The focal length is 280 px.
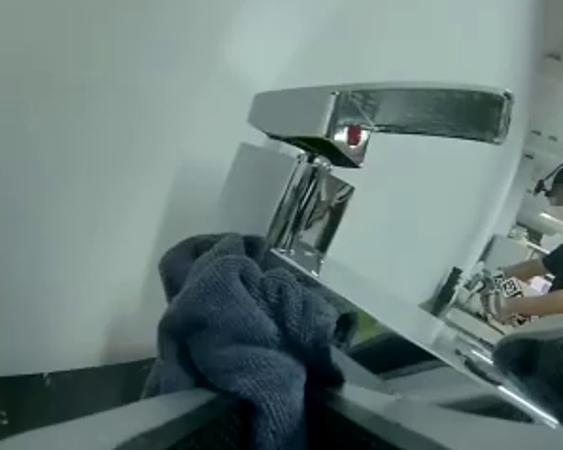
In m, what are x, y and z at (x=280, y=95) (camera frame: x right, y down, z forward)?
(0.000, -0.053, 0.111)

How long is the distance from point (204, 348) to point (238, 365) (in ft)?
0.048

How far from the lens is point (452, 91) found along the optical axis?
0.259ft

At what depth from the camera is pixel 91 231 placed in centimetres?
12.5

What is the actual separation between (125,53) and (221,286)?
109 millimetres

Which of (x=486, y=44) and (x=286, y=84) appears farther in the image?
(x=486, y=44)

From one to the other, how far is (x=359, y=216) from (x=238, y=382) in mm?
285

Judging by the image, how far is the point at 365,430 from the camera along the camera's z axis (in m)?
0.066

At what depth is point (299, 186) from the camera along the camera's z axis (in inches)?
4.34

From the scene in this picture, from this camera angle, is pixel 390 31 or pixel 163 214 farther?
pixel 390 31

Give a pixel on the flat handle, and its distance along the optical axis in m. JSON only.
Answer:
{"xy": [388, 116], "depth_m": 0.096}

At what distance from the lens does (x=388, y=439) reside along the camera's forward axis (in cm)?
6.0

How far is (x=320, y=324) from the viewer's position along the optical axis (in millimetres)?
98

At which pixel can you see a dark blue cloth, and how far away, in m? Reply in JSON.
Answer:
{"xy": [263, 369], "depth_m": 0.089}

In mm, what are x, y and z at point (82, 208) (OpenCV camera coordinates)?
(-94, -9, 119)

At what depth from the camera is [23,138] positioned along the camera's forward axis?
0.089 meters

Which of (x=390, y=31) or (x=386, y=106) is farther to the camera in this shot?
(x=390, y=31)

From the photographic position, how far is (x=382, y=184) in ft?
1.163

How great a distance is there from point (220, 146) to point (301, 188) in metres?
0.076
